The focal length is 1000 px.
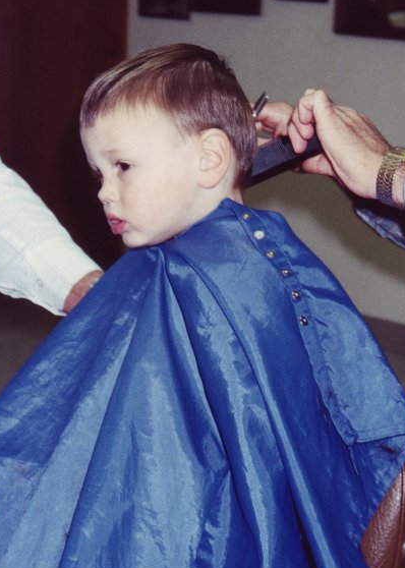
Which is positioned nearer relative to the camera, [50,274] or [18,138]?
[50,274]

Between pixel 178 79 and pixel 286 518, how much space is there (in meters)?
0.56

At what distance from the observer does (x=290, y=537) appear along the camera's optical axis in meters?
1.19

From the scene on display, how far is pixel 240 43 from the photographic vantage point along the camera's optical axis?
4.54 metres

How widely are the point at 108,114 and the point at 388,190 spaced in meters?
0.37

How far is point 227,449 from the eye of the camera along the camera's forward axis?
3.86ft

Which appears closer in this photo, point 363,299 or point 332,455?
point 332,455

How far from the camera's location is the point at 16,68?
4.71 metres

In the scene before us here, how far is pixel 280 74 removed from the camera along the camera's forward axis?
14.6 ft

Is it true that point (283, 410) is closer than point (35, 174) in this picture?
Yes

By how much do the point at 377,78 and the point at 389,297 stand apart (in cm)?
94

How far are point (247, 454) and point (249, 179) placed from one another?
0.41m

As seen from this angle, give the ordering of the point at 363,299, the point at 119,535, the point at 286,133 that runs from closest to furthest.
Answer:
the point at 119,535 → the point at 286,133 → the point at 363,299

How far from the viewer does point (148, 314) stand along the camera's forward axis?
4.03ft

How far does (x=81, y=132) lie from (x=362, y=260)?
10.4 feet

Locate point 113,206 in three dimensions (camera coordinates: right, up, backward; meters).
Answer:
(-0.11, 0.10, -1.28)

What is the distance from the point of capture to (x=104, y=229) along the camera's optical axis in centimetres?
511

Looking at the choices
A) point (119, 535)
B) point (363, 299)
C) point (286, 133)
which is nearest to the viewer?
point (119, 535)

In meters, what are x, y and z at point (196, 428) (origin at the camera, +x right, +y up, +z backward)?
(-0.01, -0.17, -1.19)

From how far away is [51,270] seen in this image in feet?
5.01

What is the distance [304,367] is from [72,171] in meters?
3.96

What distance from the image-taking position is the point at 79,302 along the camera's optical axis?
1.34 m

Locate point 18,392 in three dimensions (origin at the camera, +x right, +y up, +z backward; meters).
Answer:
(-0.23, -0.14, -1.28)
